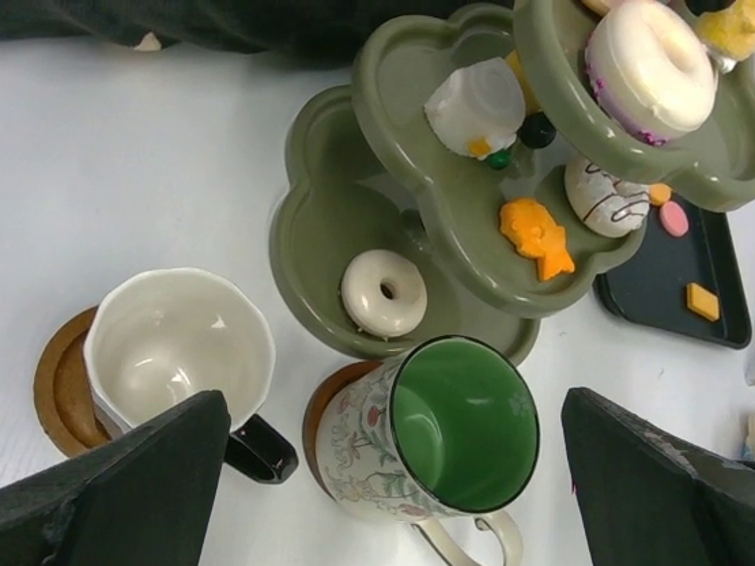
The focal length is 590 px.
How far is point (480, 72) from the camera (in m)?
0.353
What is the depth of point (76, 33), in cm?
40.5
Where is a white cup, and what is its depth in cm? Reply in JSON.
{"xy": [178, 340], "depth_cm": 34.4}
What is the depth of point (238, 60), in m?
0.479
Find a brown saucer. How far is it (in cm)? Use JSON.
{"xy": [63, 400], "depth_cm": 33.7}
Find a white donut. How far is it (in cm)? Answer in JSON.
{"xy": [382, 285], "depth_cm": 45.2}
